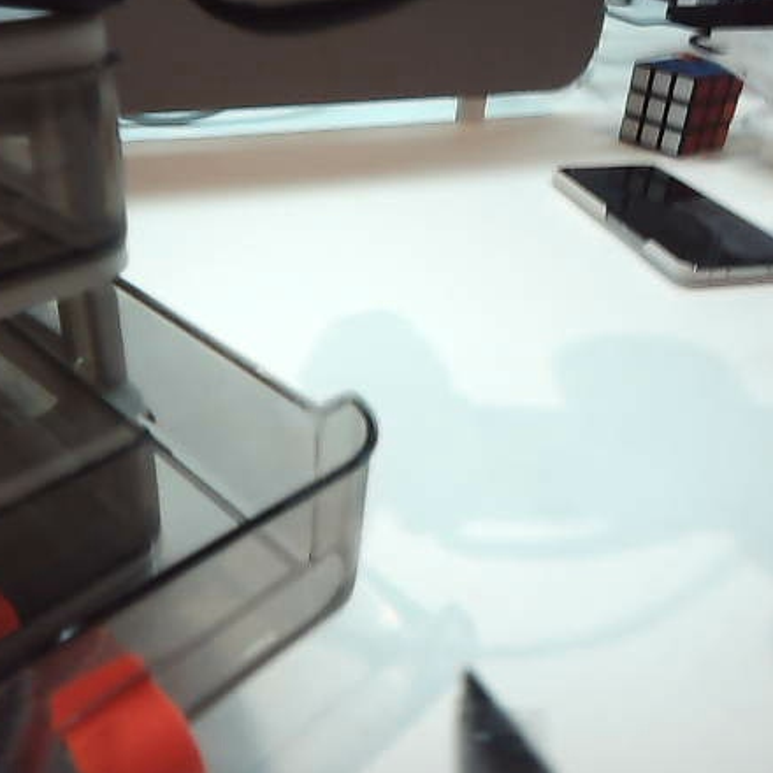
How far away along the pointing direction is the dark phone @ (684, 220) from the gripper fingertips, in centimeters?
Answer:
About 38.5 cm, forward only.
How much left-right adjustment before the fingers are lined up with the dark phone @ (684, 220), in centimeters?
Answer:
Best guess: 21.0 cm right.
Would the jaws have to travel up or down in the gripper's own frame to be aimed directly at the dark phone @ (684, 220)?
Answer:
Move the gripper down.
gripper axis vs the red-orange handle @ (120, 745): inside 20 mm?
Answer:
no
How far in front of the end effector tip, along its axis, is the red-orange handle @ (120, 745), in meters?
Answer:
The red-orange handle @ (120, 745) is 0.012 m ahead.
